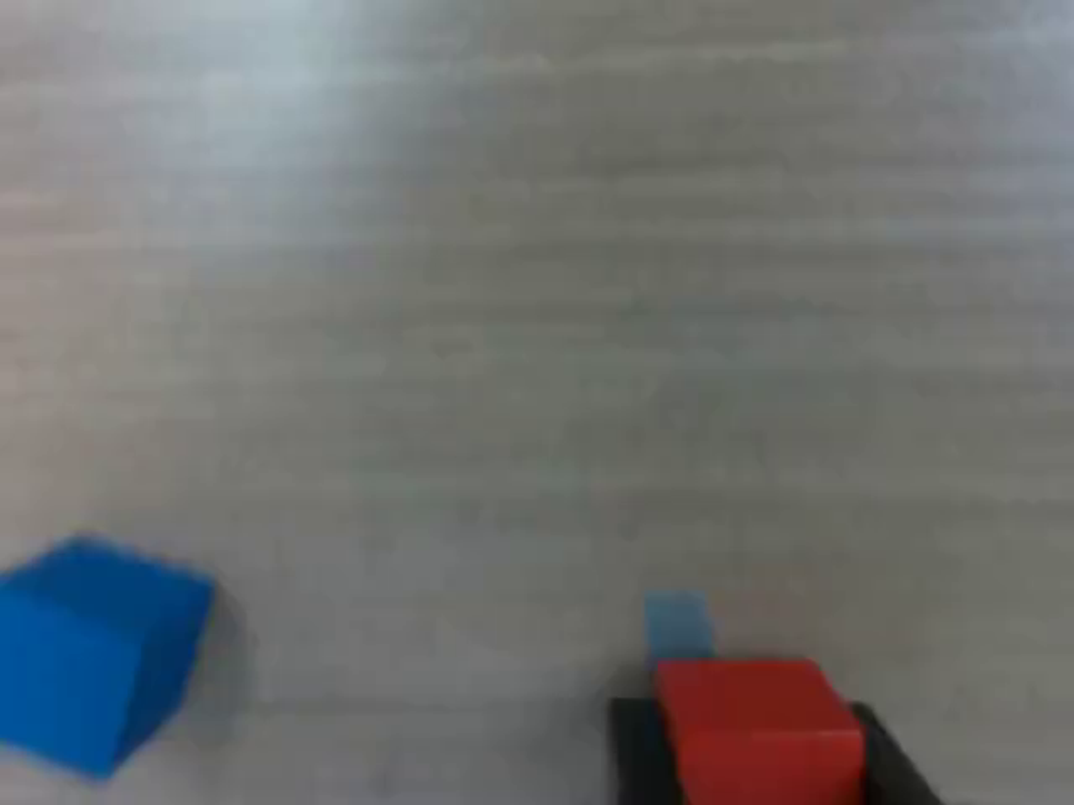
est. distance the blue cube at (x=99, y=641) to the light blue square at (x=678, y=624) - 8.9 cm
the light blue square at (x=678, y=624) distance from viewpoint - 16.9 cm
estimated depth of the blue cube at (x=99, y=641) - 14.9 cm
